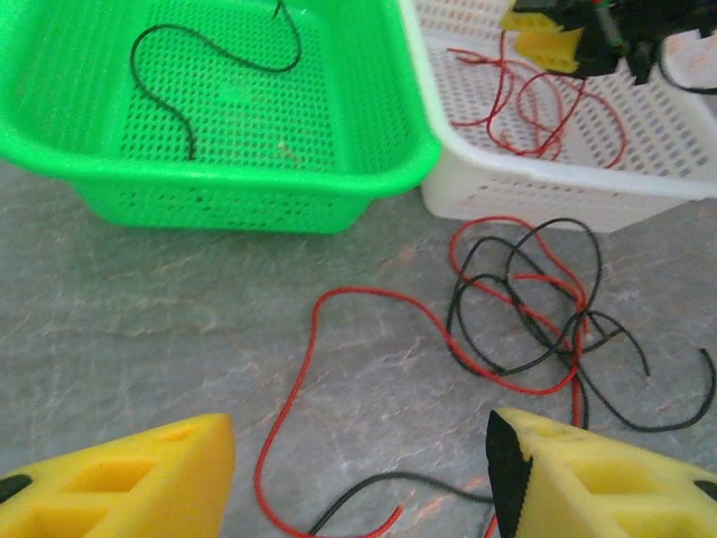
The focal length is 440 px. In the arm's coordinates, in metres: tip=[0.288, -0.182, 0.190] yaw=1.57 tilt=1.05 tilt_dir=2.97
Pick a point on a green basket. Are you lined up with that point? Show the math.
Green basket: at (225, 168)
Spot straight below the gripper: (271, 507)
Gap right in the image ~ -0.049 m
Gap up in the image ~ 0.147 m
Image right, in the arm's axes = (cos(yaw), sin(yaw)) = (cos(1.57), sin(1.57)) = (0.001, 1.000)
Image up, in the arm's axes = (-sin(yaw), cos(yaw)) = (-1.000, 0.001)
Move = gap right * image right + gap up * image up = -0.049 * (0.001, 1.000) + 0.147 * (-1.000, 0.001) = (-0.147, -0.049) m
New position = tip + move = (0.288, -0.182) + (-0.147, -0.049) = (0.141, -0.231) m
Length of the move = sqrt((-0.147)**2 + (-0.049)**2) = 0.155 m
Lined up (within 0.02 m)? 0.155 >= 0.02, so no
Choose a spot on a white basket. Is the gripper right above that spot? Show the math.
White basket: at (538, 191)
Spot straight below the gripper: (271, 507)
Gap right in the image ~ 0.165 m
Gap up in the image ~ 0.202 m
Image right, in the arm's axes = (cos(yaw), sin(yaw)) = (cos(1.57), sin(1.57)) = (0.001, 1.000)
Image up, in the arm's axes = (-sin(yaw), cos(yaw)) = (-1.000, 0.001)
Move = gap right * image right + gap up * image up = 0.165 * (0.001, 1.000) + 0.202 * (-1.000, 0.001) = (-0.202, 0.165) m
New position = tip + move = (0.288, -0.182) + (-0.202, 0.165) = (0.086, -0.017) m
Length of the move = sqrt((-0.202)**2 + 0.165**2) = 0.261 m
Lined up (within 0.02 m)? 0.261 >= 0.02, so no
